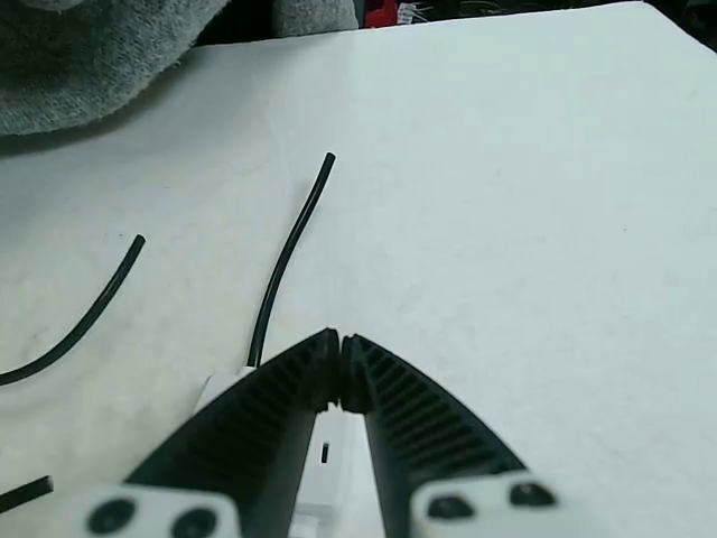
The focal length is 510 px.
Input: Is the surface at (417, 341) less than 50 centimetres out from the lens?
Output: Yes
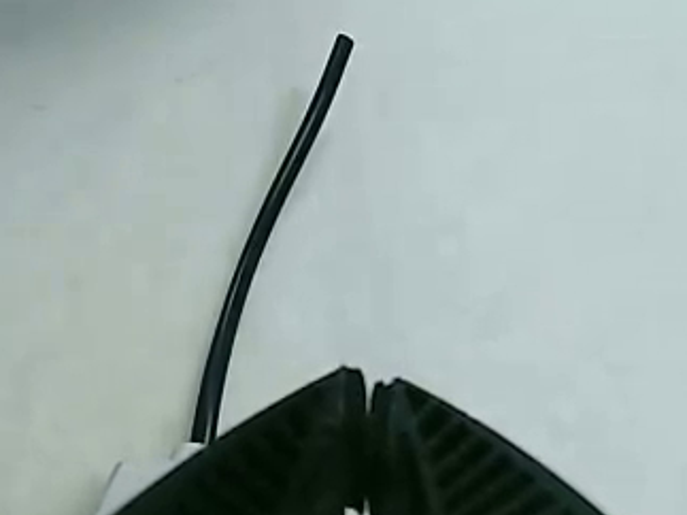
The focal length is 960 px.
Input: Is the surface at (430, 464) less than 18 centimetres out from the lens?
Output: Yes
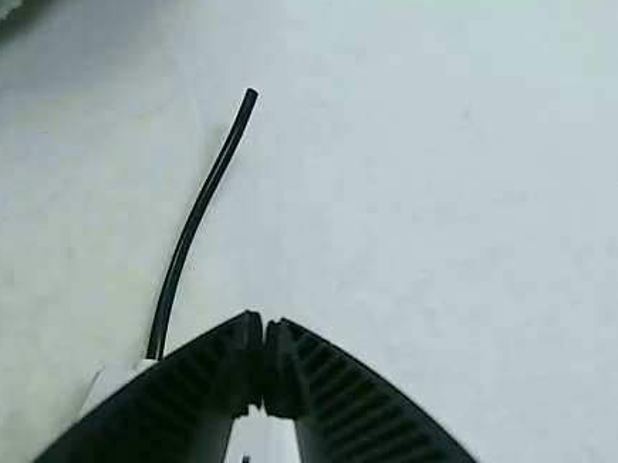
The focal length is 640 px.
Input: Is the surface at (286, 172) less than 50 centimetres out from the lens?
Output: Yes
